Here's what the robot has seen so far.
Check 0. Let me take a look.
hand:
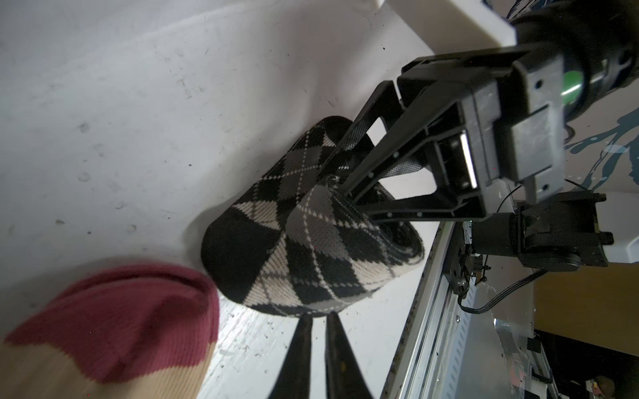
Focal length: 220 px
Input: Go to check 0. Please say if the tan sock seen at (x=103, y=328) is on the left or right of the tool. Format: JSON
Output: {"answer": "left"}
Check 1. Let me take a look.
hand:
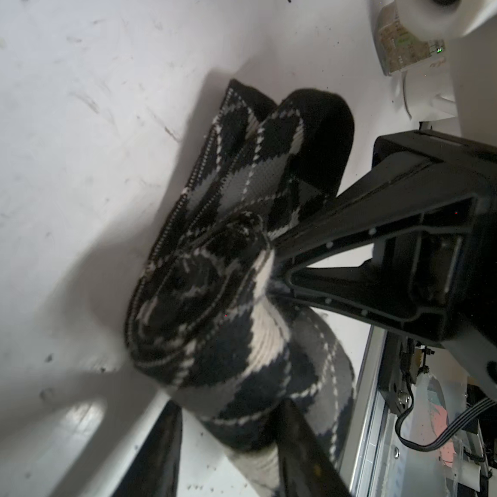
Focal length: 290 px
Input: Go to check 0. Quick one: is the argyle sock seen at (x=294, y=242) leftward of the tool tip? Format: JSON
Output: {"answer": true}
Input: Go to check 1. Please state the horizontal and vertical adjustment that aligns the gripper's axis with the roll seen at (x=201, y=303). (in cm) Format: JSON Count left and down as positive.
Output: {"left_cm": 0.7, "down_cm": -3.7}
